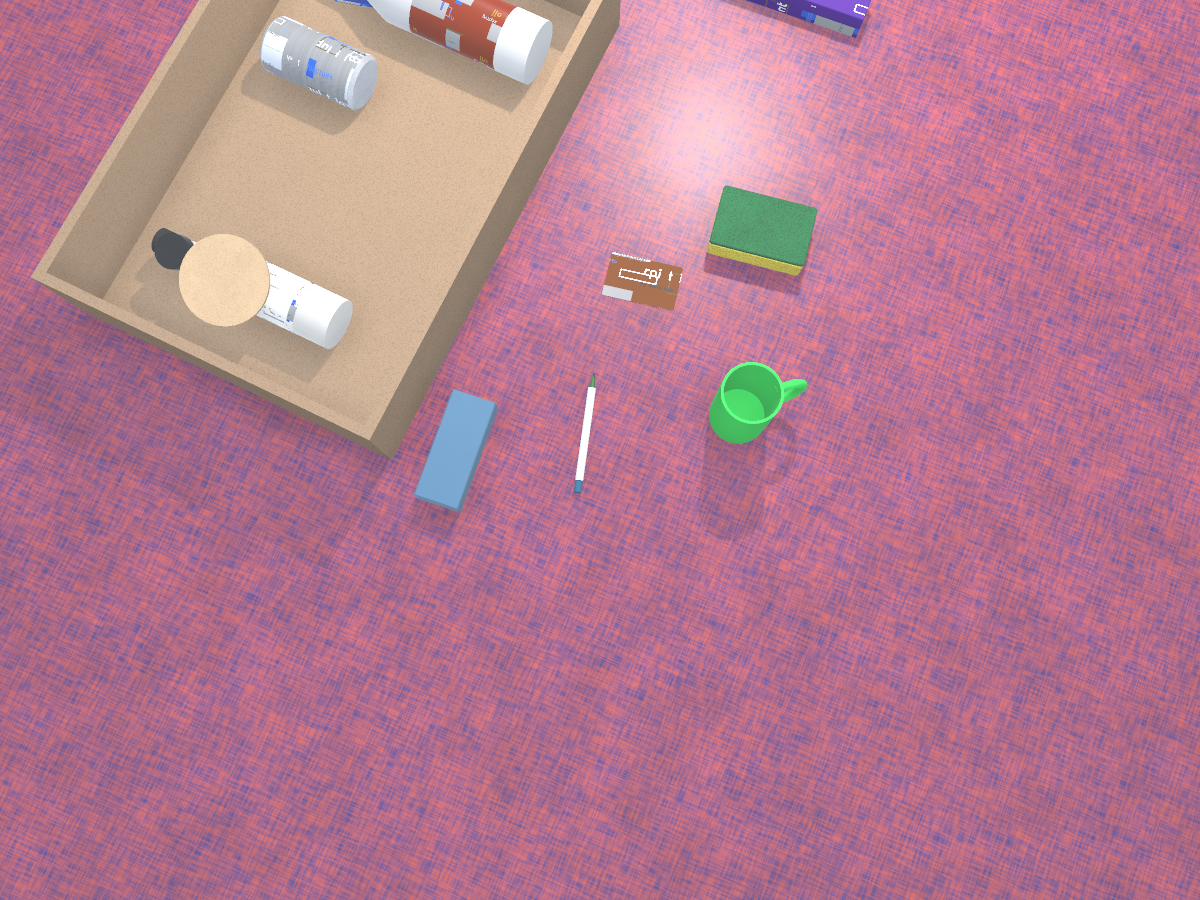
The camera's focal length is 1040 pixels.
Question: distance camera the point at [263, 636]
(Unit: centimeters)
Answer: 114.5

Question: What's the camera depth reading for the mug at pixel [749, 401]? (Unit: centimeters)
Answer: 119.2

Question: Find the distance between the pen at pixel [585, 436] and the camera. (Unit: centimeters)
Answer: 117.8

